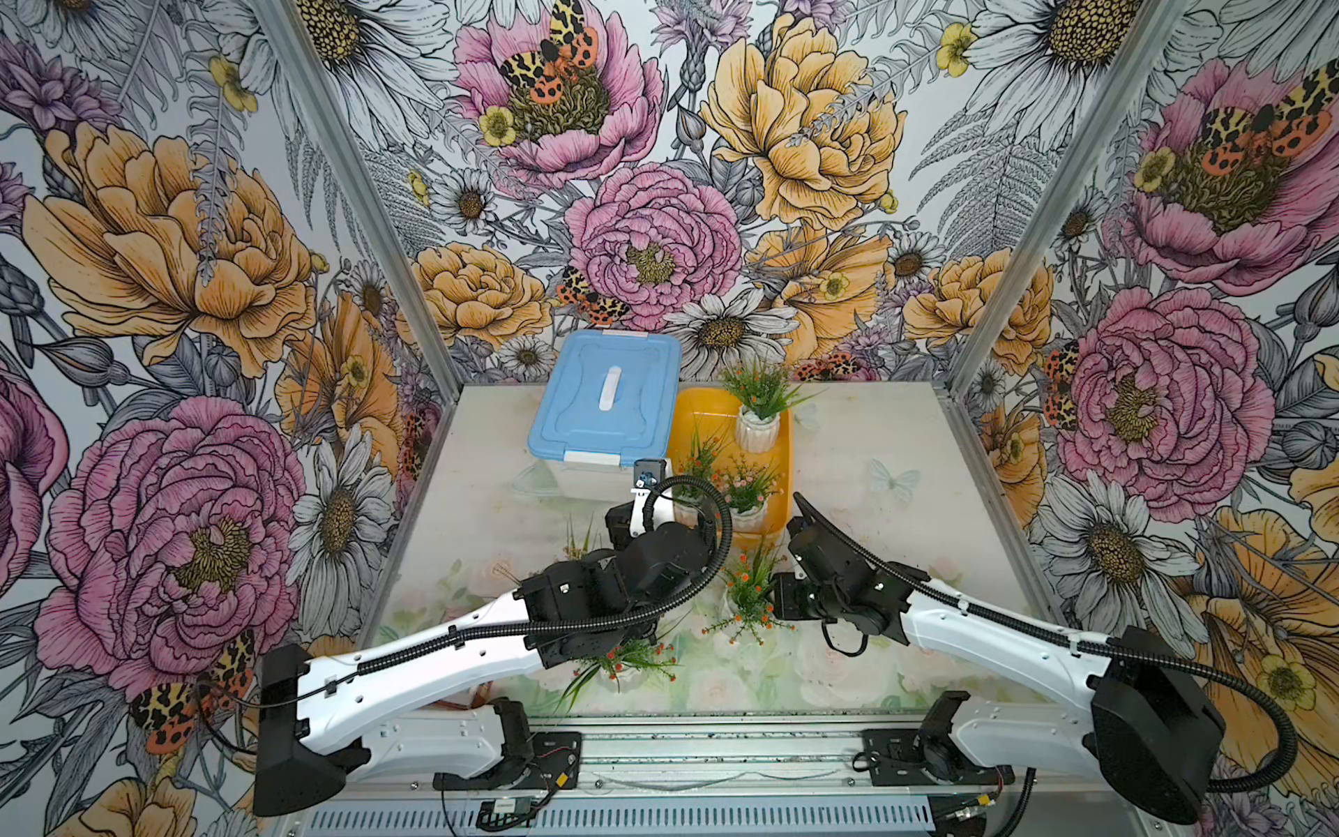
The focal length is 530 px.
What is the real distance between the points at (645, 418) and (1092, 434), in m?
0.746
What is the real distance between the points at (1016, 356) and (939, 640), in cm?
75.4
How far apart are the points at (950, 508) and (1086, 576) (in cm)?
23.1
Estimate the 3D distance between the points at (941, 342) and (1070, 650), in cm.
86.7
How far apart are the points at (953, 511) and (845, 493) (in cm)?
20.4
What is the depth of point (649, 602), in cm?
49.9
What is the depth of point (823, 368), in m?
1.254
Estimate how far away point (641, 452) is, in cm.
89.6
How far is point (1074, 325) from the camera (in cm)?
91.3
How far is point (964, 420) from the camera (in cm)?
124.3
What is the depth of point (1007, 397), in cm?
110.6
